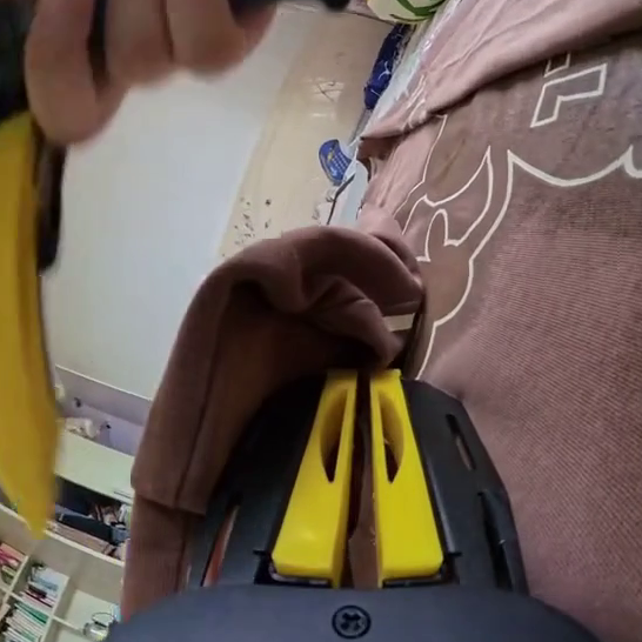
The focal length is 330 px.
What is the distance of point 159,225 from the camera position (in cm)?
235.1

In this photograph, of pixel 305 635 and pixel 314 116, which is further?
pixel 314 116

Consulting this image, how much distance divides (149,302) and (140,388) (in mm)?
791

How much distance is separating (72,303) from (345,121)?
2.61 metres

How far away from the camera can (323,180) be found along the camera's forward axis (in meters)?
2.20

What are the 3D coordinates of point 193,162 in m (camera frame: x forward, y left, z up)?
(2.247, 0.959, 1.181)

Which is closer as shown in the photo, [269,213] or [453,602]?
[453,602]

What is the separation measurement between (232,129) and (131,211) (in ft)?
3.19

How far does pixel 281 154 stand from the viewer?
222.5cm

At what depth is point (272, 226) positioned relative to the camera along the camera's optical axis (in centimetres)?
232.4

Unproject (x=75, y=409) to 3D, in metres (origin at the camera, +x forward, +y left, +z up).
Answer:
(2.736, 2.478, -0.791)

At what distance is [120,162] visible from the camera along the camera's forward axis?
2192mm

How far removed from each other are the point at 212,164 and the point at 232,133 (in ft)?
0.87

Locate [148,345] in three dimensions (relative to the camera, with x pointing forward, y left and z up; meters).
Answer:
(2.591, 1.453, -0.170)

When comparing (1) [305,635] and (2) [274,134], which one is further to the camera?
(2) [274,134]

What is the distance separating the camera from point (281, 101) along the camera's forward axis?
7.051ft

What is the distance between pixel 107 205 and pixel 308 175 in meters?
1.59

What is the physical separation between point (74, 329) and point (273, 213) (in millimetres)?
2006

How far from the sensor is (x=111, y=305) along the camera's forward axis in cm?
247.8

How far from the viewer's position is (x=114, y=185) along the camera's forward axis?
223.3 centimetres

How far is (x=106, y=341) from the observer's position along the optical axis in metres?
2.55
